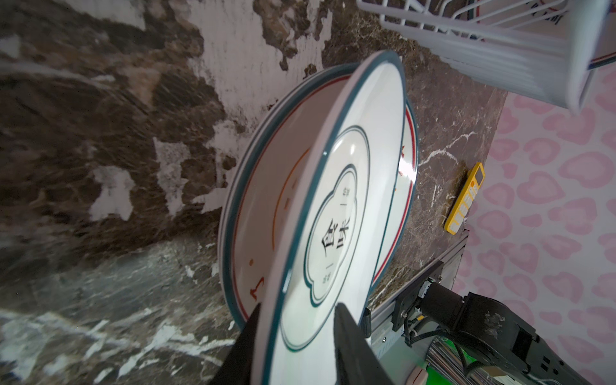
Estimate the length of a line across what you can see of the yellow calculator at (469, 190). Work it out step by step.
Real span ≈ 14.5 cm
Edges: (449, 232), (482, 164)
Span in the image = √((482 - 449)² + (232 - 164)²) = 76 px
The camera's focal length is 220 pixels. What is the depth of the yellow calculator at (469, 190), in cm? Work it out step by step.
Distance = focal length × real span / span in the image = 220 × 14.5 / 76 = 42.0 cm
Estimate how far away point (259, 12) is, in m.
0.11
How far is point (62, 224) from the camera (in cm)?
8.7
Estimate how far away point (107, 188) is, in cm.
9.3
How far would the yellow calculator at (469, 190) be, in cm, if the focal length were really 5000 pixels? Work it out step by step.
Distance = focal length × real span / span in the image = 5000 × 14.5 / 76 = 953.9 cm
